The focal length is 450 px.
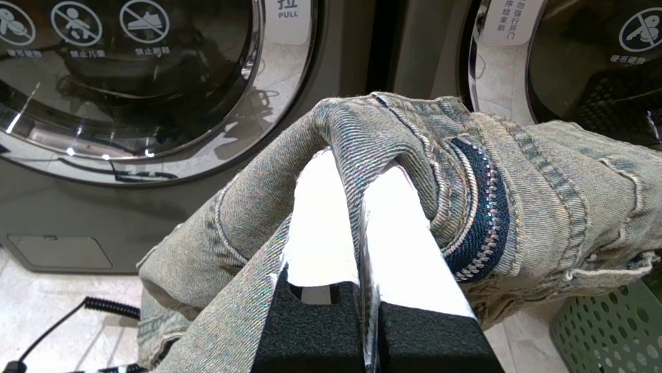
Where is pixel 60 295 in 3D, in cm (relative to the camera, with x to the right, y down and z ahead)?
(-52.8, 21.1, 87.6)

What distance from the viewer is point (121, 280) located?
0.902 meters

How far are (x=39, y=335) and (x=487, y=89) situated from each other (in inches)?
33.93

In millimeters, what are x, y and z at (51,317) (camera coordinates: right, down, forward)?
(-528, 247, 846)

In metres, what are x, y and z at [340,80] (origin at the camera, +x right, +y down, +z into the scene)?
(0.011, -0.135, 0.586)

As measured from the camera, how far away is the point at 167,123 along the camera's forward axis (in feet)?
1.979

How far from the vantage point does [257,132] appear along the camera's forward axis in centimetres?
61.8

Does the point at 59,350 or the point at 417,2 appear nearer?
the point at 417,2

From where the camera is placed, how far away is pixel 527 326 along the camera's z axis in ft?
2.900

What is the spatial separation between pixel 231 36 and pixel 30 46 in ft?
0.753

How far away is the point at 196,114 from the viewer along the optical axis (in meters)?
0.596

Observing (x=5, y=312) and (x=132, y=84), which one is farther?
(x=5, y=312)

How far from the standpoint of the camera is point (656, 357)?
1.995 ft

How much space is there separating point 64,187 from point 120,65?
25.9 cm

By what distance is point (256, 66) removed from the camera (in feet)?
1.787

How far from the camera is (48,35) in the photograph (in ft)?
1.640

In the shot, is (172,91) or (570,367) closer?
(172,91)

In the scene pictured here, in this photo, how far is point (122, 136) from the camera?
611 mm

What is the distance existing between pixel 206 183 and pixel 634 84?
587 millimetres

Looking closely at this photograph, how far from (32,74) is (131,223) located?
300 millimetres

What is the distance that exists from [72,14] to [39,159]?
0.236 meters
